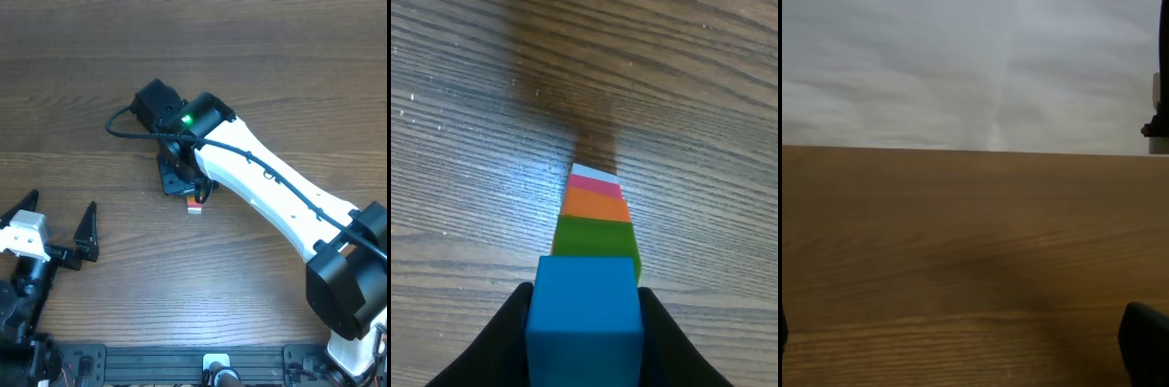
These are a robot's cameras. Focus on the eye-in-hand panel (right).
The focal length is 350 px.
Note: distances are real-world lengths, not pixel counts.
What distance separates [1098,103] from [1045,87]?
126mm

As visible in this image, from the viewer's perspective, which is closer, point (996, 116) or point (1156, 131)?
point (1156, 131)

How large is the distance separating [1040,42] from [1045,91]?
0.294 feet

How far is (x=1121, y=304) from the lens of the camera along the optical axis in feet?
1.233

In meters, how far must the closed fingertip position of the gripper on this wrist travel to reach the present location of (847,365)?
0.212

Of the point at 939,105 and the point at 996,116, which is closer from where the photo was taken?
the point at 939,105

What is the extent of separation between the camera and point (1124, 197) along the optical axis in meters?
0.608

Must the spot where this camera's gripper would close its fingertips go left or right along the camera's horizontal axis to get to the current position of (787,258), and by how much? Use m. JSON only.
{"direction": "left", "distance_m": 0.187}

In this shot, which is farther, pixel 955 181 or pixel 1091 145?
pixel 1091 145

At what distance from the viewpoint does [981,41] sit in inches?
22.85

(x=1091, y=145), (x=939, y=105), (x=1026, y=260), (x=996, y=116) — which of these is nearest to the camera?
(x=1026, y=260)

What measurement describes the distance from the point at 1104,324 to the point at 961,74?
0.442m

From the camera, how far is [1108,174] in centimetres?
68.3

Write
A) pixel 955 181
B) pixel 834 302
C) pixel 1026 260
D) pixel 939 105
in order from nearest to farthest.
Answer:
pixel 834 302 < pixel 1026 260 < pixel 955 181 < pixel 939 105

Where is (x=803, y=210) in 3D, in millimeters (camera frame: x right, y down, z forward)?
(-215, 22, 421)

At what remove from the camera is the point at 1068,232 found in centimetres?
48.2

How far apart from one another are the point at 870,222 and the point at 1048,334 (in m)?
0.242

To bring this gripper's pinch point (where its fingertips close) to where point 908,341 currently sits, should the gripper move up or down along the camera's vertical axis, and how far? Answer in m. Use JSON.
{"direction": "down", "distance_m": 0.089}

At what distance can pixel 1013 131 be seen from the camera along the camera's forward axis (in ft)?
2.247

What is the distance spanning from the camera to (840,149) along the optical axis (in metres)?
0.590

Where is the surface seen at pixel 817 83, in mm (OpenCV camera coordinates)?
(-255, -177, 541)

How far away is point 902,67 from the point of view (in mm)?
565

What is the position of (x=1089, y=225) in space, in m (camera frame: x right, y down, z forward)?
(0.162, 0.045, 0.509)

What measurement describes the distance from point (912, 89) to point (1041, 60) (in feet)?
0.768

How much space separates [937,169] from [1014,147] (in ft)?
0.637

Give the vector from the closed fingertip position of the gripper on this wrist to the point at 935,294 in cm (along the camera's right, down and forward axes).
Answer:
(-3.3, 6.3, 24.5)

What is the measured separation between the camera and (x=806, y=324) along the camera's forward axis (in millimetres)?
285
